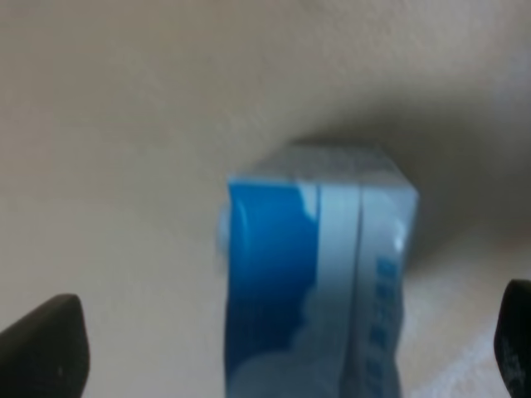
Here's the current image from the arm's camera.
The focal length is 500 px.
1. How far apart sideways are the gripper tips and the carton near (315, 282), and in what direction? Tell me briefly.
For the carton near (315, 282): 0.007 metres to the right.
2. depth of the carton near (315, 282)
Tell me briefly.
Roughly 0.110 metres.
